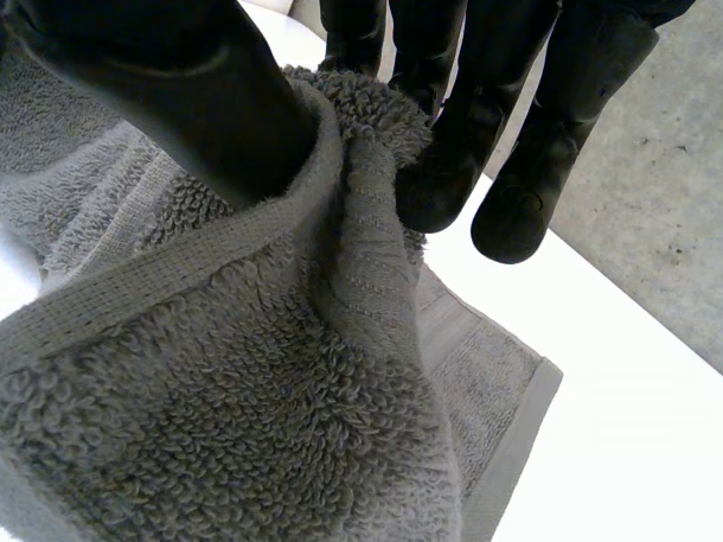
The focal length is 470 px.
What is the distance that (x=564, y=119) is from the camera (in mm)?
115

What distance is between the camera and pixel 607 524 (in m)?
0.312

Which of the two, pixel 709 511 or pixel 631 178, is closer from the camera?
pixel 709 511

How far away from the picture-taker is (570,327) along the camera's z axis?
0.466 metres

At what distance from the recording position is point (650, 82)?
53.2cm

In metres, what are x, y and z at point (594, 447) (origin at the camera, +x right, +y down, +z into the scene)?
(0.178, 0.135, 0.355)

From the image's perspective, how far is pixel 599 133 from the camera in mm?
577

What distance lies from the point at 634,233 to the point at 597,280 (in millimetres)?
73

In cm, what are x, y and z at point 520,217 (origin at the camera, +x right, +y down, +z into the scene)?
(3.8, -1.3, 11.0)

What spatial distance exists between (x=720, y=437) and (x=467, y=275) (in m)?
0.277

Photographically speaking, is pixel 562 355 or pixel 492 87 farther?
pixel 562 355

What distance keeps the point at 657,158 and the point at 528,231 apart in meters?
0.542

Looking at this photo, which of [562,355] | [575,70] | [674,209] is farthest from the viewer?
[674,209]

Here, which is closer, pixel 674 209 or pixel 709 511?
pixel 709 511

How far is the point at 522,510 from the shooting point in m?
0.297

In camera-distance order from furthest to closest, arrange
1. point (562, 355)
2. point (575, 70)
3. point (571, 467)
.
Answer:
1. point (562, 355)
2. point (571, 467)
3. point (575, 70)

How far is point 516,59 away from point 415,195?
0.044 m

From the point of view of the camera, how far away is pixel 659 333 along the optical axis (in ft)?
1.759

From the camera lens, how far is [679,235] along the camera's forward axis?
53.6 centimetres

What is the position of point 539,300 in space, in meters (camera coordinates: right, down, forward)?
(0.184, 0.030, 0.480)

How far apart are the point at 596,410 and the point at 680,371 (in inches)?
7.09

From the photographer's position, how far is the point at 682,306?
54.6 centimetres

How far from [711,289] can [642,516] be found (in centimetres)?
31.9
